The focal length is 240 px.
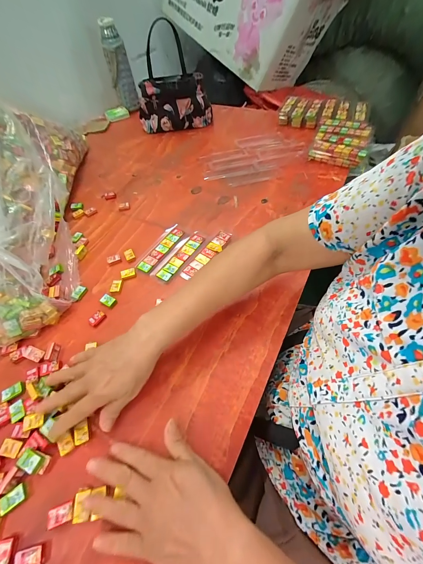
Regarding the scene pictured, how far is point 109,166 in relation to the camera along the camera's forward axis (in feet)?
2.16

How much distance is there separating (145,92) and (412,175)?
789 millimetres

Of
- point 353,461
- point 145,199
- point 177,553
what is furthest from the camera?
point 145,199

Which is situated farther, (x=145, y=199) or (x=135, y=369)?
(x=145, y=199)

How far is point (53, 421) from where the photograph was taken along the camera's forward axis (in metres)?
0.30

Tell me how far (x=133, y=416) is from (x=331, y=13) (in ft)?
4.29

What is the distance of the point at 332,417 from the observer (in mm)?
218

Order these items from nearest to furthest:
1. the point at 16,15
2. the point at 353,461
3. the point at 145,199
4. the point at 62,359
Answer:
the point at 353,461
the point at 62,359
the point at 145,199
the point at 16,15

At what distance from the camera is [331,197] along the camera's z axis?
0.25 metres

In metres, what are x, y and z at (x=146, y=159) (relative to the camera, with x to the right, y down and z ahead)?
(-0.183, -0.345, 0.668)

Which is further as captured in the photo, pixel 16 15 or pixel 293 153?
pixel 16 15

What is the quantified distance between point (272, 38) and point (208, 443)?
1.05 m

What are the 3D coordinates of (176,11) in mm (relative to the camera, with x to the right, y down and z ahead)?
(-127, -976, 855)

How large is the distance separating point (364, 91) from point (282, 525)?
146.3 cm

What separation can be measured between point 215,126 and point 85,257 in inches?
23.20

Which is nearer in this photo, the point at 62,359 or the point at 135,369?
the point at 135,369

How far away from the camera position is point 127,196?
578 millimetres

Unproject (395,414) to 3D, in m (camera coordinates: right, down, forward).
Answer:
(0.132, 0.095, 0.170)

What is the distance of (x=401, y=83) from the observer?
1.02 m

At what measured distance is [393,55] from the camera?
3.246 ft

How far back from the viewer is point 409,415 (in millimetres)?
161

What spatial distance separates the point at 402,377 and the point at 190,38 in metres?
1.26

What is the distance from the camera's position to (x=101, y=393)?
0.27m
